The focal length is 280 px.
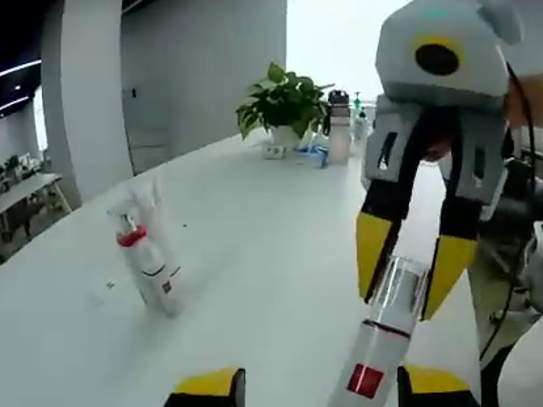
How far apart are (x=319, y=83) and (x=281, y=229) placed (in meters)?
2.109

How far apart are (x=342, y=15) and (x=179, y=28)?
1.783m

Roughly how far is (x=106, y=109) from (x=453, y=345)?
9.848 ft

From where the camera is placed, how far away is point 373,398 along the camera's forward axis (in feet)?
0.323

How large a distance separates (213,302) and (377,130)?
1.085ft

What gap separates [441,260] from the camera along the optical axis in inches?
4.61

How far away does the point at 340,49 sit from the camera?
2107 millimetres

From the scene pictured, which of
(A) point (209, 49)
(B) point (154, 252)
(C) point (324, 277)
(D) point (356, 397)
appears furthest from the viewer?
(A) point (209, 49)

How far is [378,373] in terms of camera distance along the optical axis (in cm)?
10.4

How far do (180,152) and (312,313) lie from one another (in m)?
3.125

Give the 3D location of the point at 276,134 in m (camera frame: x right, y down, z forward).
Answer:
(0.012, -0.270, 1.068)

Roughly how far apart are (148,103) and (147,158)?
0.723 metres

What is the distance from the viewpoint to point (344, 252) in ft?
1.538

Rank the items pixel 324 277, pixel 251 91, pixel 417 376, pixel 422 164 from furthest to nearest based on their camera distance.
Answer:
pixel 251 91, pixel 422 164, pixel 324 277, pixel 417 376

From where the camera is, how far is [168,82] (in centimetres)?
286.6

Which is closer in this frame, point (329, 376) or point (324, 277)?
point (329, 376)

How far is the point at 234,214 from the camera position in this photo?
0.647 meters

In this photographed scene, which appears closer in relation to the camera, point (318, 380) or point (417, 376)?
point (417, 376)

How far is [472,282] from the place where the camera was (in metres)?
1.376

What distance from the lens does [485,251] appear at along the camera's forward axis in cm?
163.8

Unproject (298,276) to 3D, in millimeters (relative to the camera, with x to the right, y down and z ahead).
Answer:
(41, 114, 423)

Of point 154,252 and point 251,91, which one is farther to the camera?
point 251,91

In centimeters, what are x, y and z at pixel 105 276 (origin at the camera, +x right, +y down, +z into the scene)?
(-33.5, 12.7, 46.5)
